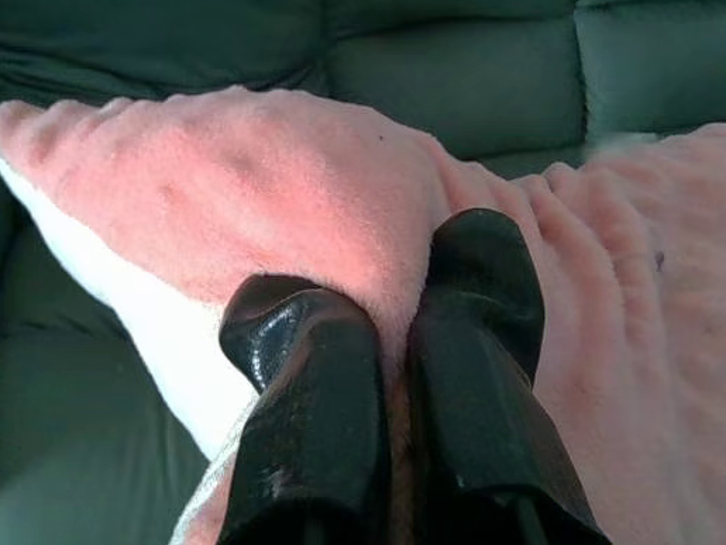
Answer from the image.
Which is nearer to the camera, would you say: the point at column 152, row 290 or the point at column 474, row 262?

The point at column 474, row 262.

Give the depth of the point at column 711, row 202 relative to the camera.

Roughly 0.169 meters.

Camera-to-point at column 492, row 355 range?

Roughly 0.073 meters.

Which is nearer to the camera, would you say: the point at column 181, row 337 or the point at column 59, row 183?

The point at column 181, row 337.

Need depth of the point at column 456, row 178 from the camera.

Roughly 0.131 meters.

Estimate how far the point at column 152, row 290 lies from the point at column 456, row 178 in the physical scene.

Roughly 0.072 meters.

